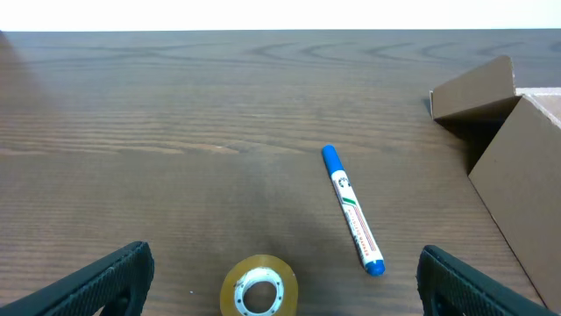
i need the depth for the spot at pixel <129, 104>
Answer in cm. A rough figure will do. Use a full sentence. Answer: The z-distance from the camera to the spot at pixel <129, 104> is 39cm.
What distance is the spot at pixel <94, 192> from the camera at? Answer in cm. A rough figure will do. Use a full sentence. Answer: The spot at pixel <94, 192> has a depth from the camera of 29cm.
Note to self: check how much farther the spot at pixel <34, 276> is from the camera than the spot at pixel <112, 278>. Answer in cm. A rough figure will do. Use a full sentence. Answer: Along the optical axis, the spot at pixel <34, 276> is offset behind the spot at pixel <112, 278> by 15cm.
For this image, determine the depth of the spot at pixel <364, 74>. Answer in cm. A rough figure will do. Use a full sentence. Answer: The distance between the lens and the spot at pixel <364, 74> is 44cm.
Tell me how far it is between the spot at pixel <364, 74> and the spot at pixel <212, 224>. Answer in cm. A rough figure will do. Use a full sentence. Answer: The real-world distance between the spot at pixel <364, 74> and the spot at pixel <212, 224> is approximately 32cm.
